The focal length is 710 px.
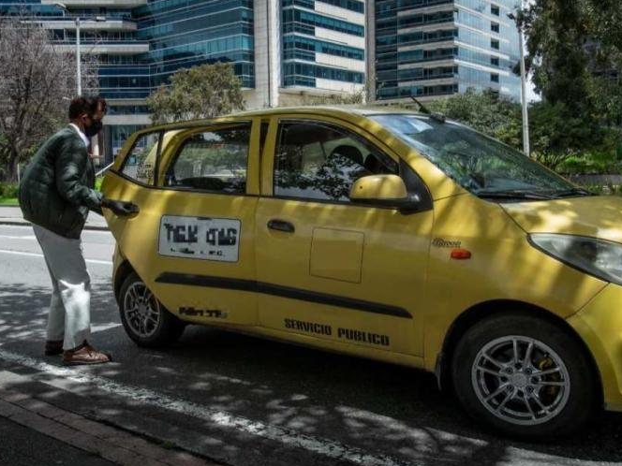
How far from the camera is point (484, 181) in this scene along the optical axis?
4031 millimetres

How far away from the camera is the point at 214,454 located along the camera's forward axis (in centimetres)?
352

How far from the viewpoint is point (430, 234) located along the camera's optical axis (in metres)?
3.77

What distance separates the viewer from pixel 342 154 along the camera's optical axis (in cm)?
443

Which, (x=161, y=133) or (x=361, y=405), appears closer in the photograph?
(x=361, y=405)

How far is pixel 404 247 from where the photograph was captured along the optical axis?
386 cm

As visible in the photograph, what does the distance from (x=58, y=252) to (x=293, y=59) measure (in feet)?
251

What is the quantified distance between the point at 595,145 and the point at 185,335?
32.3m

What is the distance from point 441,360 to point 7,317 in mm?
5072

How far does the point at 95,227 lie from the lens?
19536 millimetres

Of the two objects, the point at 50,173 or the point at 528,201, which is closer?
the point at 528,201

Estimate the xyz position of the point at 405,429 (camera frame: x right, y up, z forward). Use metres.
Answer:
(0.51, -1.06, 3.81)

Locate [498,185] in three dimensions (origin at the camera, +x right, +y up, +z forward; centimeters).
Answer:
(109, 27, 405)

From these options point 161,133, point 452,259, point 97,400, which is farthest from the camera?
point 161,133

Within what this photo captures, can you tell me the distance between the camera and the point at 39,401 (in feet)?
14.4

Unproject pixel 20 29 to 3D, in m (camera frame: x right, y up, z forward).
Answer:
(-13.58, 9.54, 34.10)

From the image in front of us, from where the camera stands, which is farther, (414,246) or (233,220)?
(233,220)

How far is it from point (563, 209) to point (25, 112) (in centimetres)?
3340

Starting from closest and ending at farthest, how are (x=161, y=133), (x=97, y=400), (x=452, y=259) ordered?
(x=452, y=259) < (x=97, y=400) < (x=161, y=133)

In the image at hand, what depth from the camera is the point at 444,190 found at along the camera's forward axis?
151 inches

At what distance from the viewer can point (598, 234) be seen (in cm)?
340

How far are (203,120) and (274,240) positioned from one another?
52.6 inches

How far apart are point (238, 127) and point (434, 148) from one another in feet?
4.82
